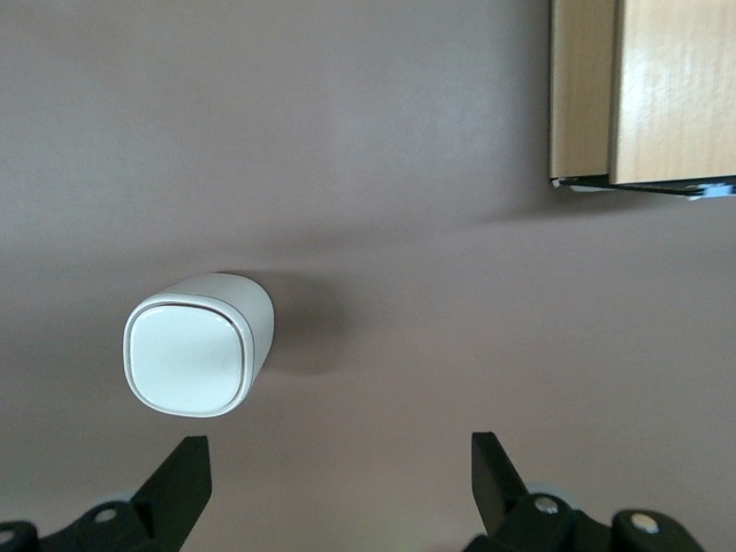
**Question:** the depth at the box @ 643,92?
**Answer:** 14.2 inches

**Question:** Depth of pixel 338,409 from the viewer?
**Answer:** 23.8 inches

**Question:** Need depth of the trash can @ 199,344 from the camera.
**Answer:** 17.2 inches

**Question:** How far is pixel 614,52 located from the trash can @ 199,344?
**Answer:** 18.0 inches

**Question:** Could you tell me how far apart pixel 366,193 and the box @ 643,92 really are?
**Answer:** 11.6 inches

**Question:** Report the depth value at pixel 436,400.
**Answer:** 23.6 inches

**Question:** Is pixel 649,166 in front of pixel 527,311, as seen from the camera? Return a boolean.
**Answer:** True

